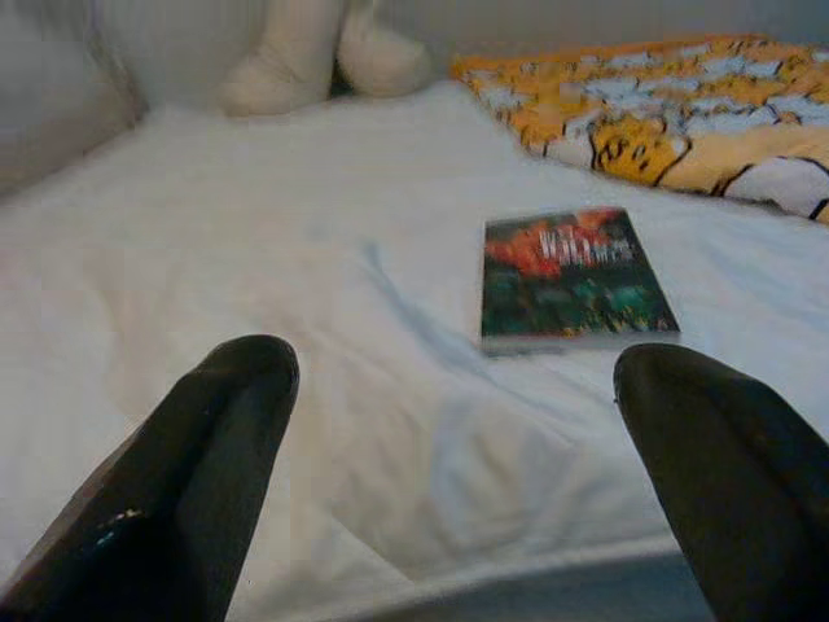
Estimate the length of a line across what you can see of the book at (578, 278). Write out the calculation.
Real span ≈ 14.1 cm
Edge pixels: (482, 289), (653, 271)
Apparent span = sqrt((653 - 482)^2 + (289 - 271)^2) = 172 px
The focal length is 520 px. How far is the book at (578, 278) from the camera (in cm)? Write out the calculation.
Depth = focal length * real span / apparent span = 520 * 14.1 / 172 = 42.6 cm
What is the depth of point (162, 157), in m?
0.94
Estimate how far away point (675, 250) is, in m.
0.47
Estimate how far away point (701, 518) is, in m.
0.08
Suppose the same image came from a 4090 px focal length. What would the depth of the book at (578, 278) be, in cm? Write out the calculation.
Depth = focal length * real span / apparent span = 4090 * 14.1 / 172 = 335.3 cm
